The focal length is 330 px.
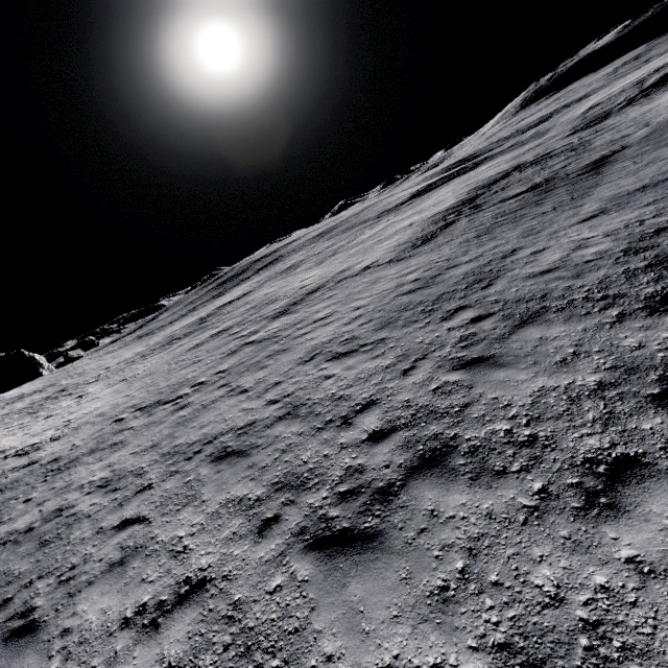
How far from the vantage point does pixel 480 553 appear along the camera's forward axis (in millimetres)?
3631

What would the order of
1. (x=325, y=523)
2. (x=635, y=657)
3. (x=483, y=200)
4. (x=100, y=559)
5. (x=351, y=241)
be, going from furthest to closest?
(x=351, y=241), (x=483, y=200), (x=100, y=559), (x=325, y=523), (x=635, y=657)

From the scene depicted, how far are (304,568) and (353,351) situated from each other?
6.10 meters

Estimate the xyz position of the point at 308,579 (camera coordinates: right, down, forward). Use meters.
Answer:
(-0.32, 3.12, 4.23)

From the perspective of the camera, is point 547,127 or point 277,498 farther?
point 547,127

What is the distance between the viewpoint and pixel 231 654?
384 centimetres

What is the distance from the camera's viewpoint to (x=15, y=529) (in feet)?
29.5

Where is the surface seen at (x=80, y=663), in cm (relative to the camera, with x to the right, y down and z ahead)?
(-346, 451, 457)

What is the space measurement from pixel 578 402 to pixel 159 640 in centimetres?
655

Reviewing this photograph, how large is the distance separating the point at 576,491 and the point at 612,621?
4.07 ft

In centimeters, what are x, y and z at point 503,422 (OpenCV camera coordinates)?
(256, 133, 504)

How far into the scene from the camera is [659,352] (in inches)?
194

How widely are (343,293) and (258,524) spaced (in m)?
12.5

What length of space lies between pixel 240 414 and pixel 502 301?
7.64 meters

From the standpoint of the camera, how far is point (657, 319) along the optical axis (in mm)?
5543

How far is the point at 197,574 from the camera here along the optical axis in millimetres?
5070

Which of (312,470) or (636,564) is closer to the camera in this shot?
(636,564)

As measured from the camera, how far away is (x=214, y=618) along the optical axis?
170 inches

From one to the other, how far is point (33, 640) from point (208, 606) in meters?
3.38

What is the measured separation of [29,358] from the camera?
2308 inches

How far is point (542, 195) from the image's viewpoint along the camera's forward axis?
1566 cm

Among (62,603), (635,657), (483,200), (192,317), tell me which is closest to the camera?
(635,657)

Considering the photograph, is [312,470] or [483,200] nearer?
[312,470]
